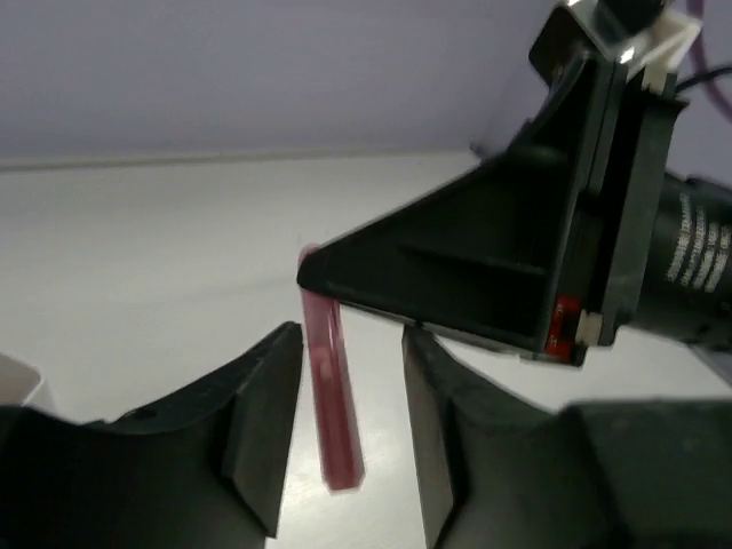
What width must the gripper clear to close on the pink marker at <341, 456>?
Answer: Something like 12 mm.
wondering how long the pink marker at <341, 456> is
Answer: About 62 mm, I think.
Give me the depth of the pink marker at <341, 456>.
Answer: Somewhere near 141 mm.
